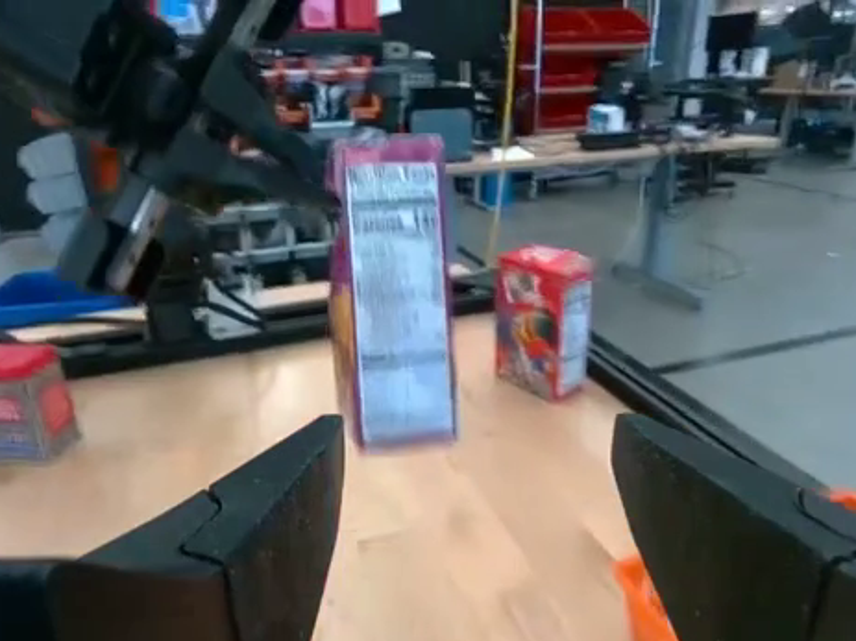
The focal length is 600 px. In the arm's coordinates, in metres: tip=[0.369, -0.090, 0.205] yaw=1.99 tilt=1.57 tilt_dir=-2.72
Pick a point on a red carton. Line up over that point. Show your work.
Red carton: pixel (546, 274)
Going straight down, the gripper lands: below the picture
Offset right in the picture ~ 0.088 m
Offset up in the picture ~ 0.367 m
Picture right, in the arm's axes = (cos(yaw), sin(yaw)) = (cos(1.99), sin(1.99)) = (-0.407, 0.913)
Picture up, in the arm's axes = (-sin(yaw), cos(yaw)) = (-0.913, -0.407)
Move = offset right * picture right + offset up * picture up = 0.088 * (-0.407, 0.913) + 0.367 * (-0.913, -0.407) = (-0.371, -0.069) m
Target = tip + move = (0.369, -0.090) + (-0.371, -0.069) = (-0.002, -0.159) m
Length of the move = sqrt((-0.371)**2 + (-0.069)**2) = 0.377 m
Lined up to begin with (within 0.02 m)? 0.377 >= 0.02, so no
